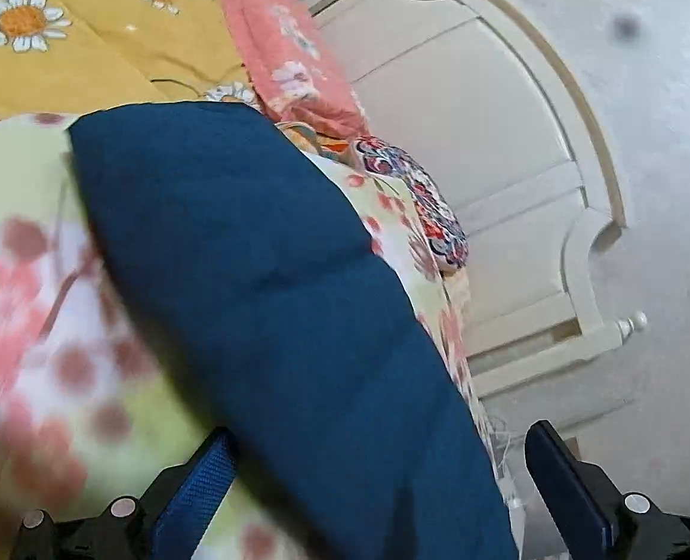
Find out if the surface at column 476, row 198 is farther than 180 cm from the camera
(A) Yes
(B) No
B

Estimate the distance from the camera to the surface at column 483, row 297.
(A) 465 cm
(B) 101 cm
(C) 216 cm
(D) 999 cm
B

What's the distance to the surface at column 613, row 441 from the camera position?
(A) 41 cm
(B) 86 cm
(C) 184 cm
B

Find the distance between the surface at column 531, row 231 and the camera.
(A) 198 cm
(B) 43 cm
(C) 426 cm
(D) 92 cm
D

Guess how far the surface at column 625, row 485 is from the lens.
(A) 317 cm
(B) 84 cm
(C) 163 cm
B

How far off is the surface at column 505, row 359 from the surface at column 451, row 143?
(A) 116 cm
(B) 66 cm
B

